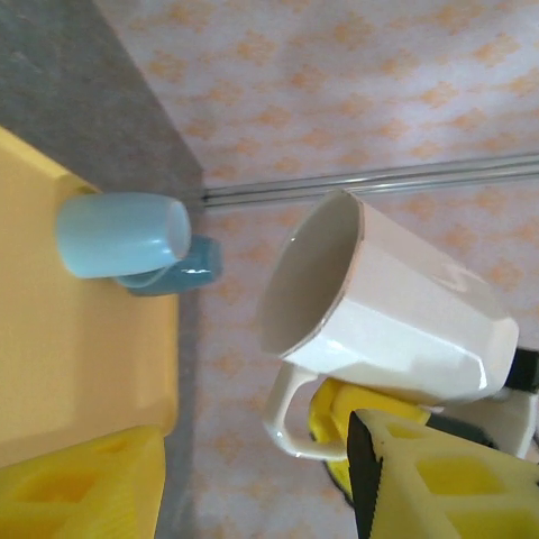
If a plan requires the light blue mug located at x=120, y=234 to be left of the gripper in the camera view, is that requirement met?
yes
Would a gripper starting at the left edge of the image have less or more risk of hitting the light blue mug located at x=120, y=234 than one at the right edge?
more
